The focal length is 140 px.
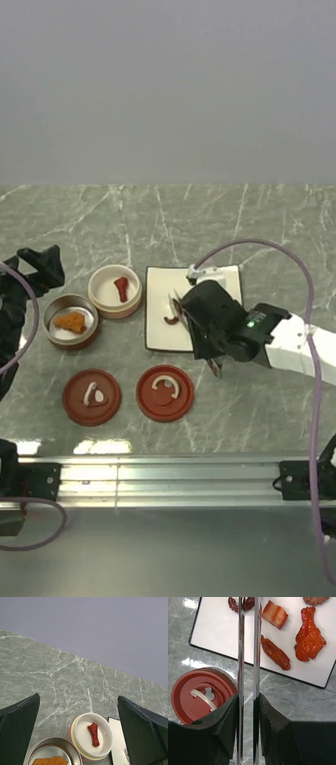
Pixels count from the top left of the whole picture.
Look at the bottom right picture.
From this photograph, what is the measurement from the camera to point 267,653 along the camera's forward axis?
0.195 meters

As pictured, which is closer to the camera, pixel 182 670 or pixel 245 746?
pixel 182 670

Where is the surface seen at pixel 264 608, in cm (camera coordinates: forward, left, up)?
(18.1, -1.7, 9.6)

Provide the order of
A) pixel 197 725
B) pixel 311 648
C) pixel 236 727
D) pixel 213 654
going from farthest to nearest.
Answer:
pixel 213 654
pixel 311 648
pixel 236 727
pixel 197 725

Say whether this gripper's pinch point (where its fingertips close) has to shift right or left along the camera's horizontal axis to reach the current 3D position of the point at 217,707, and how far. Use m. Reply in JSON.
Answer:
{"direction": "left", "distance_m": 0.055}

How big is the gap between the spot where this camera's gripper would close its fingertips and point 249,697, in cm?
9.5

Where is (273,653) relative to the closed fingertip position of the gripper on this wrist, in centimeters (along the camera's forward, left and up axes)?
(4.3, -3.4, 5.7)

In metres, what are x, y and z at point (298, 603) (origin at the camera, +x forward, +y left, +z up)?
(0.191, -0.065, 0.109)

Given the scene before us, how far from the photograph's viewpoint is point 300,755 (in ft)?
0.095

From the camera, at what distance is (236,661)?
0.230 metres

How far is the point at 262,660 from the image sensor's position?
208 mm

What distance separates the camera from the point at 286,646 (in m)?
0.205

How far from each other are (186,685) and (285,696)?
0.171 meters

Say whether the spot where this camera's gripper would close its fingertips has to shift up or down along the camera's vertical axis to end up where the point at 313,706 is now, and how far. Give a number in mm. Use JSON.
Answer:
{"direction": "down", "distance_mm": 27}

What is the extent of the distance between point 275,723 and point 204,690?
182 millimetres

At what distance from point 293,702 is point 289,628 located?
12.2 cm

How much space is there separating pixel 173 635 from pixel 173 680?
7.9 cm

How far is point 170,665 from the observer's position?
24.3cm

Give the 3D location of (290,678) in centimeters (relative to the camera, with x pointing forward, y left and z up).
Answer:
(22.9, -6.3, 0.3)

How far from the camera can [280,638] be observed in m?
0.204

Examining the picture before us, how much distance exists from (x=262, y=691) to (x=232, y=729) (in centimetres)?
13.6

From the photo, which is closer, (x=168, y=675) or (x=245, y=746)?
(x=168, y=675)

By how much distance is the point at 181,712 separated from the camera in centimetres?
24.7

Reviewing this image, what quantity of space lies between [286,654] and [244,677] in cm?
7.7

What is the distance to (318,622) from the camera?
7.53 inches

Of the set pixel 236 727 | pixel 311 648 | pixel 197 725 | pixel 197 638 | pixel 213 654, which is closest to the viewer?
pixel 197 725

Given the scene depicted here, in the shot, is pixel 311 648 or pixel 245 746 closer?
pixel 311 648
